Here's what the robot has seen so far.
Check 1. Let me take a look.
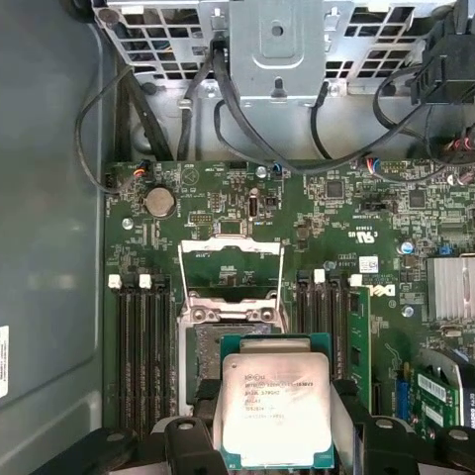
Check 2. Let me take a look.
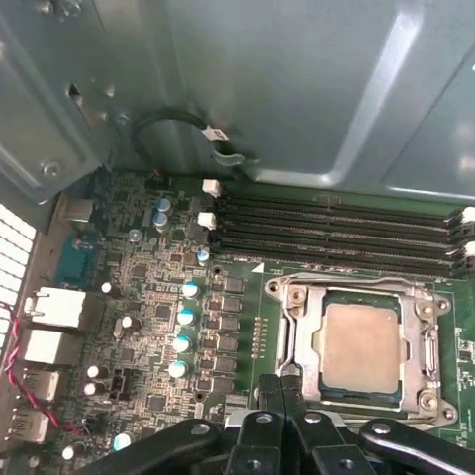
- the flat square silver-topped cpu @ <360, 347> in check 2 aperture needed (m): 0.042
